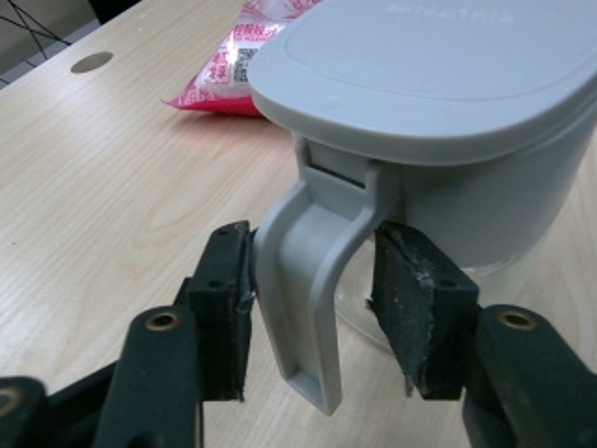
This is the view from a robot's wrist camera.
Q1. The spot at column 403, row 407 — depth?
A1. 14.8 cm

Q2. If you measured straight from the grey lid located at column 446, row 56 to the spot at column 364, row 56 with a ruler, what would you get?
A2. 1.7 cm

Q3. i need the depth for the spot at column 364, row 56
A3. 9.0 cm

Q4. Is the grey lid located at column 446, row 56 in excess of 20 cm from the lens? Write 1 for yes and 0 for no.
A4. 0

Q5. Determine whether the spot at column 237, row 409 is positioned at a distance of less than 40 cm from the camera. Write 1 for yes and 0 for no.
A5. 1

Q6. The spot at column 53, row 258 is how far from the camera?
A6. 23.3 cm

